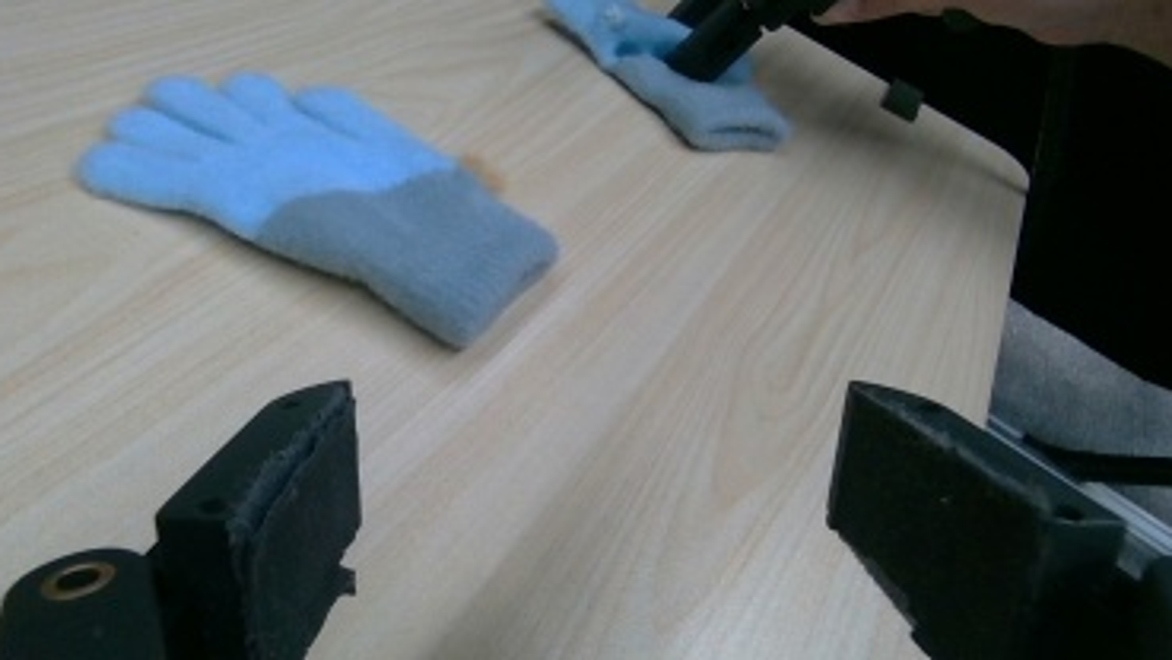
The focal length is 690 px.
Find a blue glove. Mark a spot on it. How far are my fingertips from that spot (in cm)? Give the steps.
Where the fingertips would meet: at (595, 426), depth ≈ 11.4 cm
Blue glove: at (300, 169), depth ≈ 20.3 cm
Ahead = object depth - fingertip depth = 20.3 - 11.4 = 8.9 cm
Right of the fingertips ≈ -8.0 cm
Down from the fingertips ≈ -7.0 cm
Total distance = √(ahead² + right² + down²) = √(8.9² + (-8.0)² + (-7.0)²) = 13.9 cm
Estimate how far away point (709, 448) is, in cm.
19.9
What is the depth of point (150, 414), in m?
0.157
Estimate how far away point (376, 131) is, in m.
0.226
